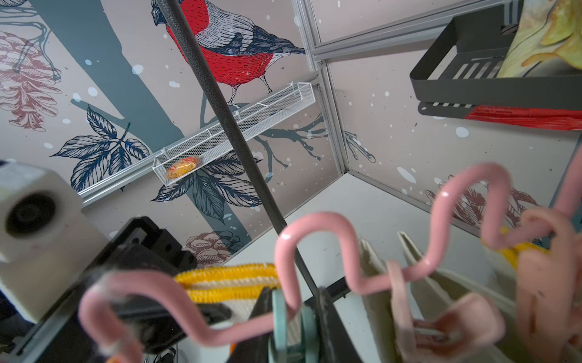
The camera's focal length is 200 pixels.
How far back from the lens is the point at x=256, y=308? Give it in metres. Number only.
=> 0.080
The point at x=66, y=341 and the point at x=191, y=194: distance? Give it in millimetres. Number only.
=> 552
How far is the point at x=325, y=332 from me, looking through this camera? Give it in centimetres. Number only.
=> 6.9
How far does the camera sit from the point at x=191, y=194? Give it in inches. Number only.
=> 24.7
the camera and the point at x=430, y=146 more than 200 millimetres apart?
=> yes
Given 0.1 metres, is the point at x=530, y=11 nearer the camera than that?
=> no
